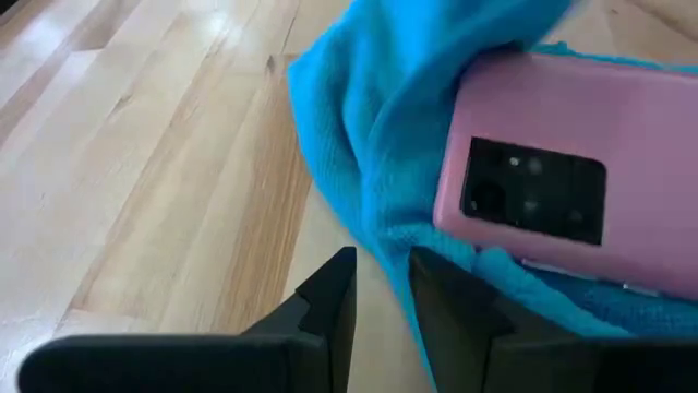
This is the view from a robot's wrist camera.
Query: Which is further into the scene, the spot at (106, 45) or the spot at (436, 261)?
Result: The spot at (106, 45)
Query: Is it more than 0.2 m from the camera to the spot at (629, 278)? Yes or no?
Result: No
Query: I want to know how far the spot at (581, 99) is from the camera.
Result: 0.115 m
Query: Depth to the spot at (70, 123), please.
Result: 0.218 m
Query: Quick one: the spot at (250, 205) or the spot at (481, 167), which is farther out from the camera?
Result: The spot at (250, 205)
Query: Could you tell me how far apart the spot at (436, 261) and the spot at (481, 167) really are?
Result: 0.039 m
